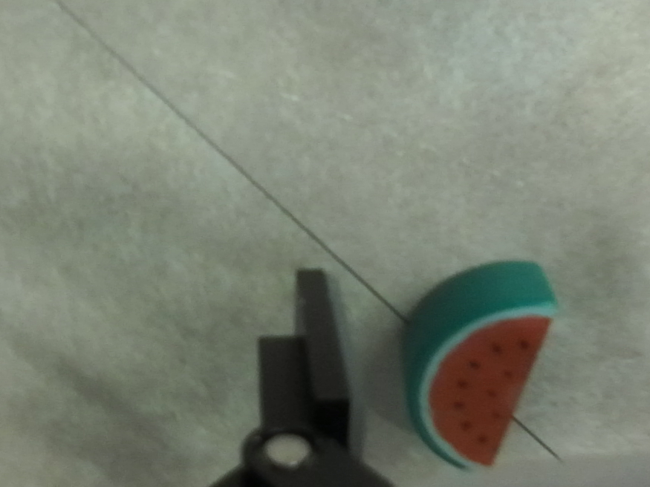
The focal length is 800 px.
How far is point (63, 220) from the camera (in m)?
0.193
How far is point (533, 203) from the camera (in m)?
0.184
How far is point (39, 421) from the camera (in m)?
0.226
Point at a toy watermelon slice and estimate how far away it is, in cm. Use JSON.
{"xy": [480, 322], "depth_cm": 18.0}
